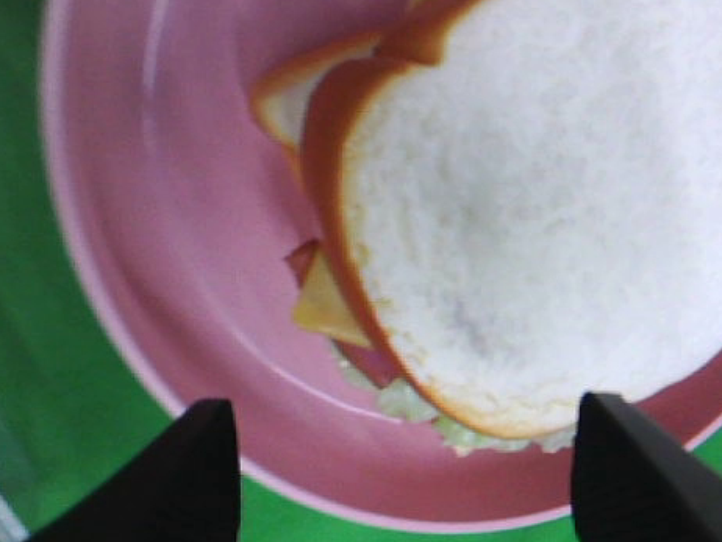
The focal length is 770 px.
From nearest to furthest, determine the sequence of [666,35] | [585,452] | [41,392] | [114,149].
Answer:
[585,452], [666,35], [114,149], [41,392]

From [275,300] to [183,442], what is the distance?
90mm

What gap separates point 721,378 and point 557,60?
0.121 metres

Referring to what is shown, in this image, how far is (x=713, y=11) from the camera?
148mm

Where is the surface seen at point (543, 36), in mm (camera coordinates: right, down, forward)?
(34, -44, 141)

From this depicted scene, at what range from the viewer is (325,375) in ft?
0.656

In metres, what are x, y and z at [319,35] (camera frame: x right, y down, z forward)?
(-0.009, -0.053, 0.174)

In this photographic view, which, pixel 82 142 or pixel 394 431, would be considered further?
pixel 394 431

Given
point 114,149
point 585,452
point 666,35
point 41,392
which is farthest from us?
point 41,392

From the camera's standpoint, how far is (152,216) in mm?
177

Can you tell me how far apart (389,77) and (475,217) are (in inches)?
1.25

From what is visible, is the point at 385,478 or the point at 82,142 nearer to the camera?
the point at 82,142

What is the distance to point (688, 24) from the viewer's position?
147 millimetres

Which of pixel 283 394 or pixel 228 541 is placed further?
pixel 283 394

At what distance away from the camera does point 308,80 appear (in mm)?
165

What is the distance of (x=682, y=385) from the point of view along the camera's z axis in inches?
8.60

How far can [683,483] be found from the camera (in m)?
0.088

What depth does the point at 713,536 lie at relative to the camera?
7.7cm

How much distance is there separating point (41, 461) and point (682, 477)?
16.0 cm

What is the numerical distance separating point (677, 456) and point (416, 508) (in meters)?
0.115

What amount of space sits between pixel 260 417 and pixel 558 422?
0.235 feet

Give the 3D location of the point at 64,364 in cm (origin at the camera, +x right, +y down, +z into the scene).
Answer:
(-7.1, 2.2, 19.0)

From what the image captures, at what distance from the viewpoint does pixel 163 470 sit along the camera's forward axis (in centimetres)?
9.5
